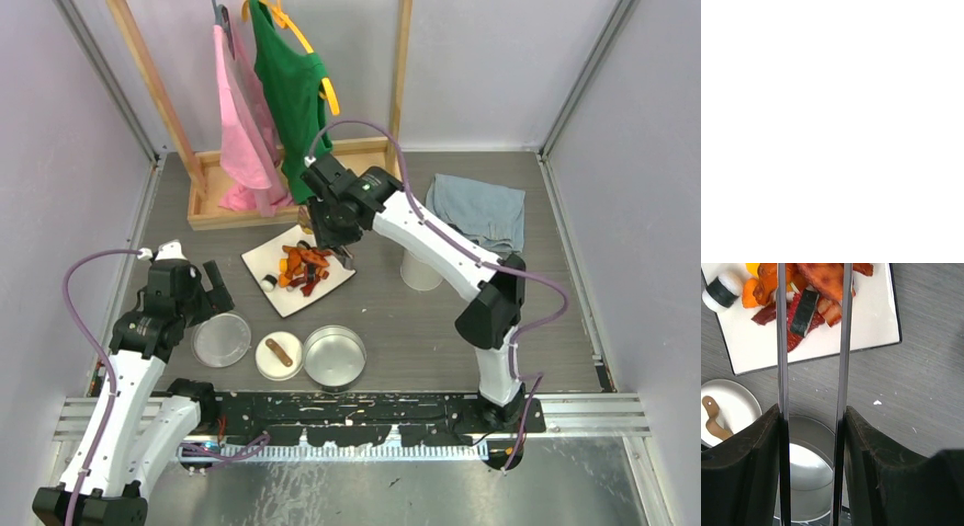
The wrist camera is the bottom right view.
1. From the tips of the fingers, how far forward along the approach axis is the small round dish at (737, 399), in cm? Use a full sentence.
Along the gripper's pointing direction, the small round dish at (737, 399) lies ahead of the fingertips by 12.5 cm.
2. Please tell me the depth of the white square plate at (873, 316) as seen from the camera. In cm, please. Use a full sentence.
The estimated depth of the white square plate at (873, 316) from the camera is 29.4 cm.
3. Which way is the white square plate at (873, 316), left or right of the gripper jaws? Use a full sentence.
The white square plate at (873, 316) lies to the gripper's right.
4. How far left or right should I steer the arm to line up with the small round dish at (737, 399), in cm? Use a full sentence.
Centering the tool tip on the small round dish at (737, 399) calls for a sideways translation of 10.6 cm to the left.
